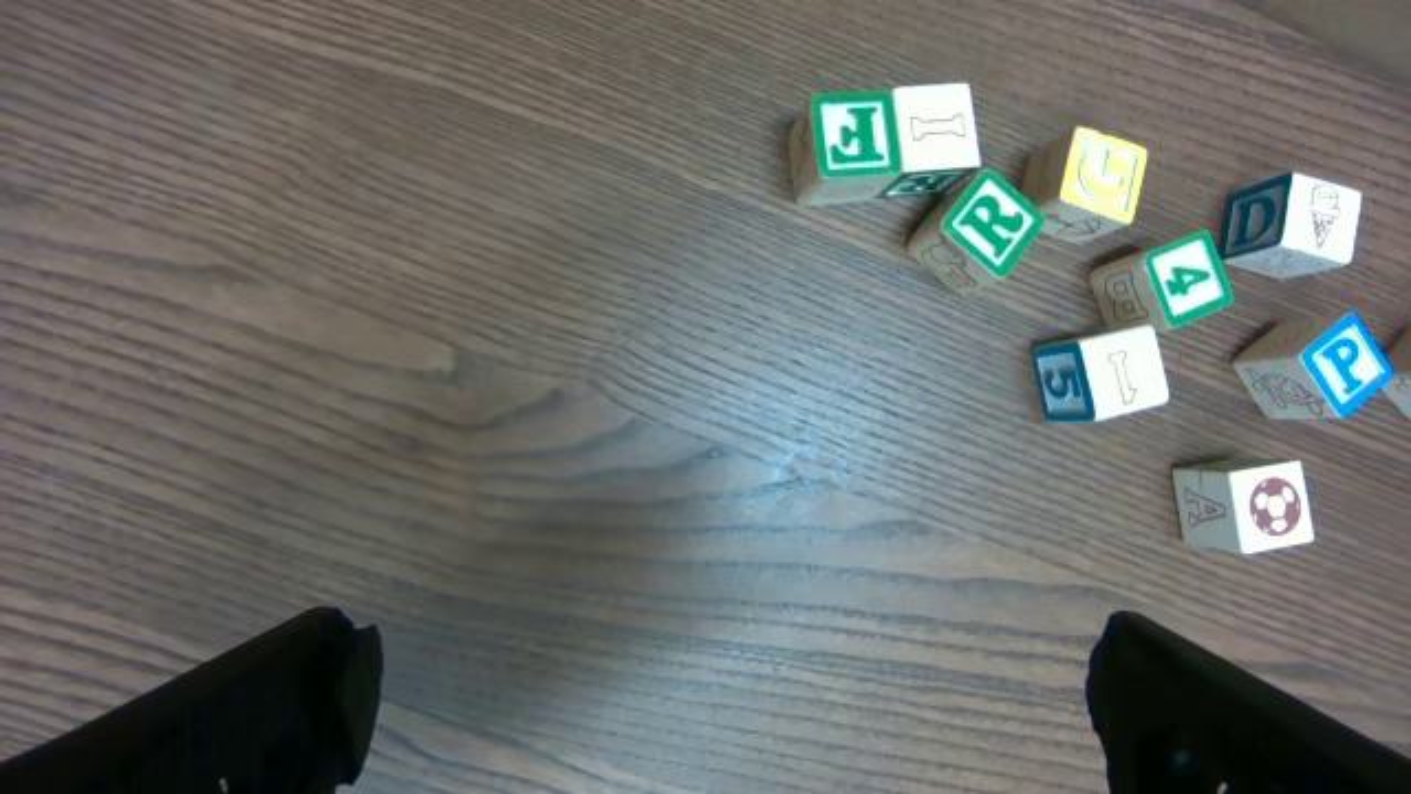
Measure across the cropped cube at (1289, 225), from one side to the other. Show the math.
True size ≈ 4.1 cm
Edges: (1282, 276), (1298, 173)
Apparent size = √((1298 − 1282)² + (276 − 173)²) = 104 px
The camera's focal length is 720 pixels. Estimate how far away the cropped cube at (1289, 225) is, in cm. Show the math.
Depth = focal length × true size ÷ apparent size = 720 × 4.1 ÷ 104 = 28.4 cm
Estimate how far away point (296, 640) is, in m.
0.086
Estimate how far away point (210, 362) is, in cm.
24.2
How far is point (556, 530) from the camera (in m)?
0.255
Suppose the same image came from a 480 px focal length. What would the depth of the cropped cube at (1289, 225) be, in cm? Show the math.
Depth = focal length × true size ÷ apparent size = 480 × 4.1 ÷ 104 = 18.9 cm
